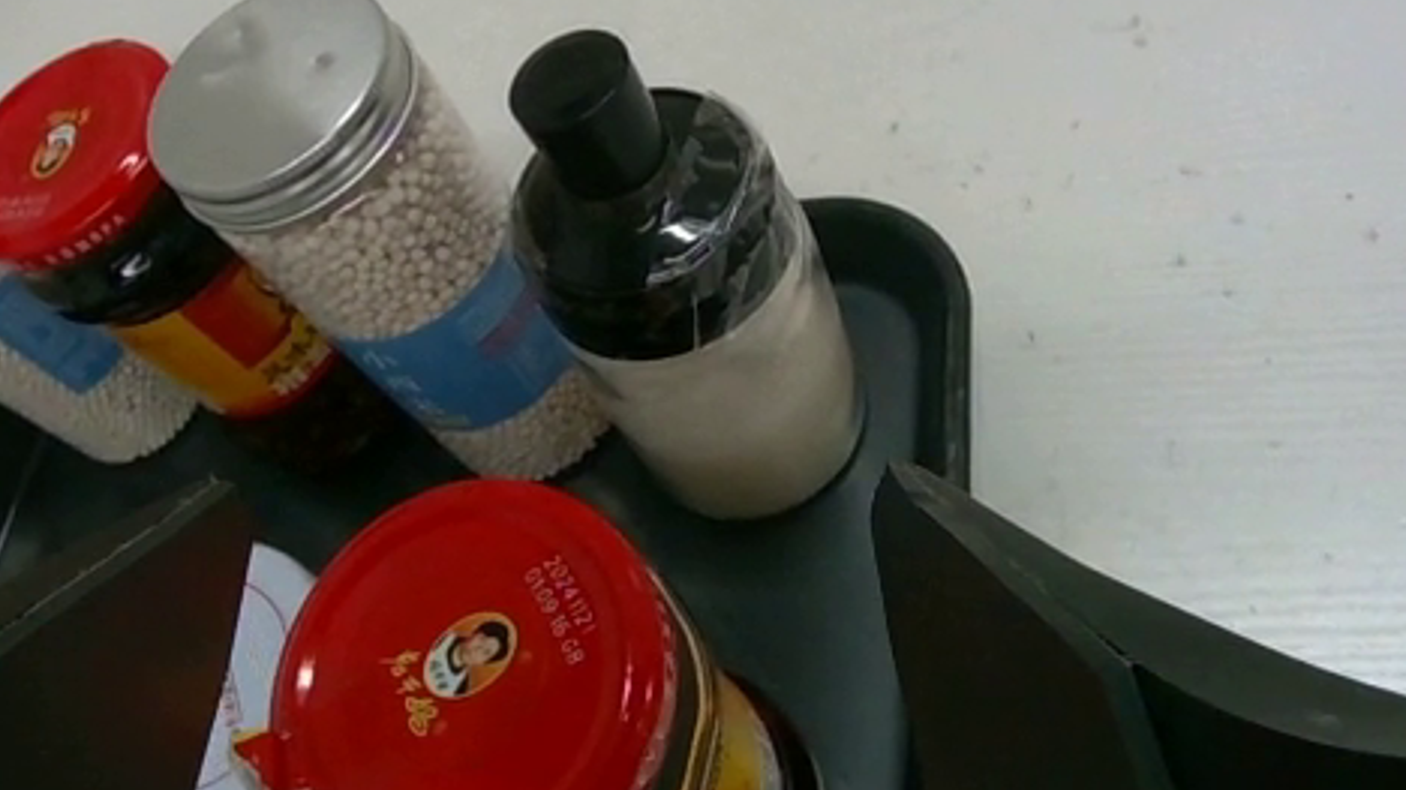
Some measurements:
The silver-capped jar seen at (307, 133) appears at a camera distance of 23 cm.
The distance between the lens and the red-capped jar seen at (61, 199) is 27 cm.
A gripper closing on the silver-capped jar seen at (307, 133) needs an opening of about 5 cm.
